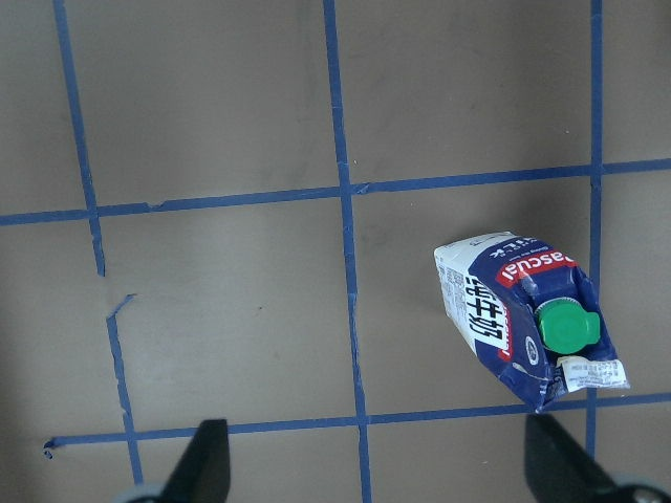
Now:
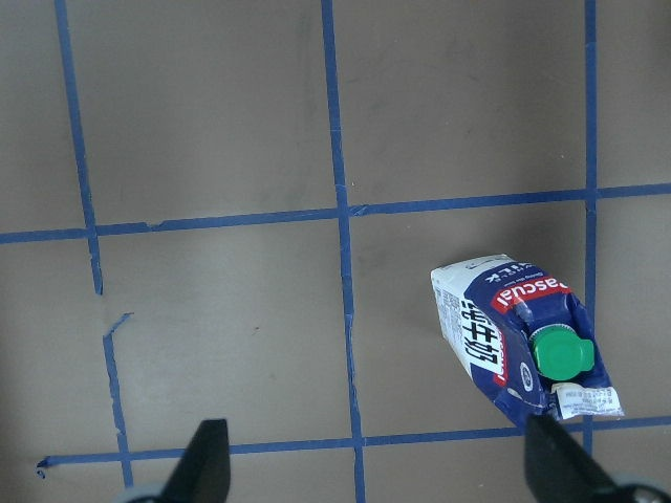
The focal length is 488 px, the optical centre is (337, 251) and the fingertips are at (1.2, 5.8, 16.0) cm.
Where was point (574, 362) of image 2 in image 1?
[580, 335]
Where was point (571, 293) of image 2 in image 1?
[577, 267]
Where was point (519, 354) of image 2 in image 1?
[524, 328]
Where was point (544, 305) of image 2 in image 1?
[550, 279]
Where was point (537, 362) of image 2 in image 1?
[543, 336]
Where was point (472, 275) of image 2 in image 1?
[476, 251]
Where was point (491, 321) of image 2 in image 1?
[495, 296]
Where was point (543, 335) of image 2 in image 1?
[549, 309]
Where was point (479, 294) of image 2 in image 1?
[484, 270]
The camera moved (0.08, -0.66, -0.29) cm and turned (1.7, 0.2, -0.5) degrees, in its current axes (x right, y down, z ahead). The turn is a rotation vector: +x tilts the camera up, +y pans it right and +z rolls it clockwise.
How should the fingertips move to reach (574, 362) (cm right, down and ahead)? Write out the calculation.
In image 1: (580, 335)
Lens distortion: small
Without the rotation = (580, 335) rotated by (-1.7, -0.2, 0.5) degrees = (578, 352)
Parallax in y = 352 - 362 = -10 px
Pixels from centre = 352 - 251 = 101 px
Depth = (focal length * move down - pixels from centre * move ahead) / parallax = (488 * (-0.66) - 101 * (-0.29)) / (-10) = (-322.08 - (-29.29)) / (-10) = -292.79 / (-10) = 29.3 cm
Right of the camera = (x - centre x) * depth / focal length = (574 - 337) * 29.3 / 488 = 14.2 cm
Down from the camera = (y - centre y) * depth / focal length = (362 - 251) * 29.3 / 488 = 6.7 cm
From the fingertips = (right, down, depth) - fingertips = (14.2, 6.7, 29.3) - (1.2, 5.8, 16.0) = (13.0, 0.9, 13.3) cm
Between the fingers? no
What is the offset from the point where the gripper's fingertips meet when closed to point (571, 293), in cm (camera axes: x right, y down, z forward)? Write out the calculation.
In image 1: (577, 267)
Lens distortion: small
Without the rotation = (577, 267) rotated by (-1.7, -0.2, 0.5) degrees = (575, 284)
Parallax in y = 284 - 293 = -9 px, too small to triangulate
Depth ≈ 30.6 cm
Right of the camera = (x - centre x) * depth / focal length = (571 - 337) * 30.6 / 488 = 14.7 cm
Down from the camera = (y - centre y) * depth / focal length = (293 - 251) * 30.6 / 488 = 2.6 cm
From the fingertips = (right, down, depth) - fingertips = (14.7, 2.6, 30.6) - (1.2, 5.8, 16.0) = (13.5, -3.2, 14.6) cm
Between the fingers? no
